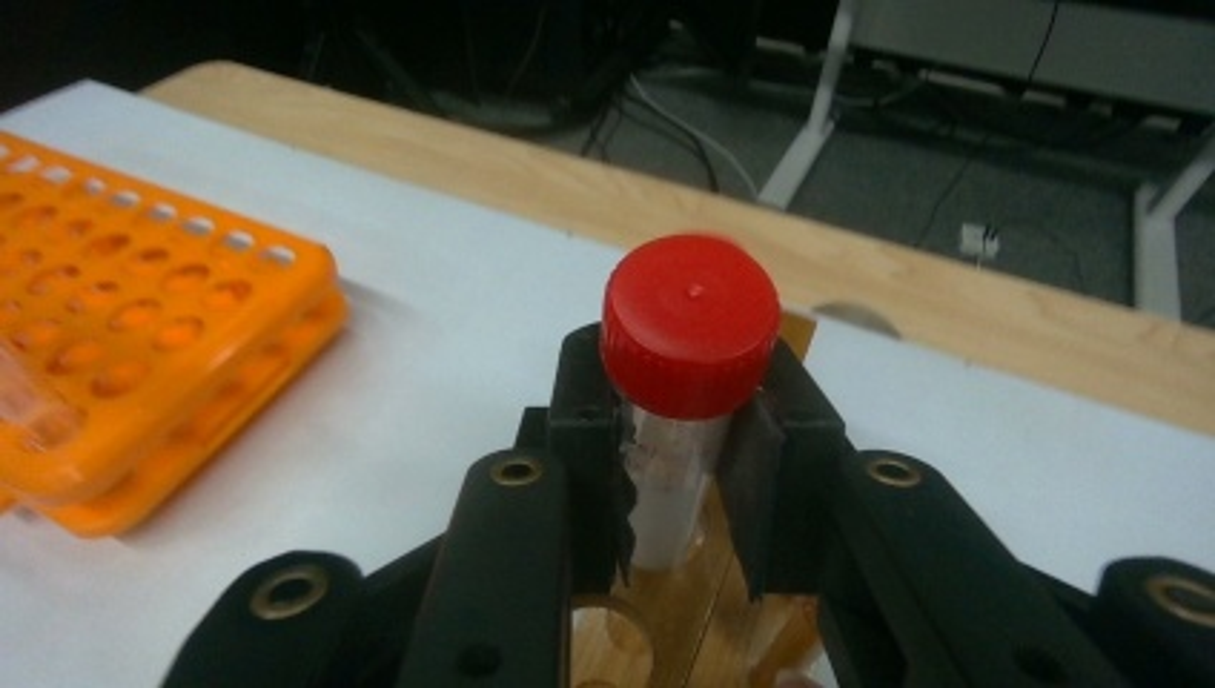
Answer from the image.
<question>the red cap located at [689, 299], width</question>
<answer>Width-wise, the red cap located at [689, 299] comes in at 0.8in.</answer>
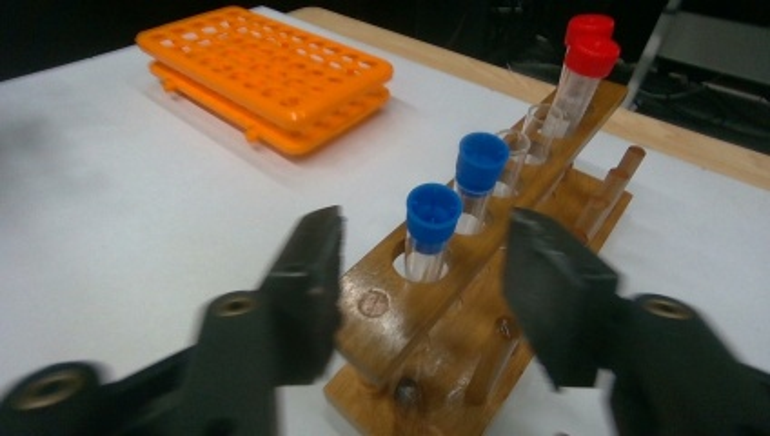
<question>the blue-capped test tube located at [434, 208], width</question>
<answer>Width-wise, the blue-capped test tube located at [434, 208] comes in at 0.5in.</answer>
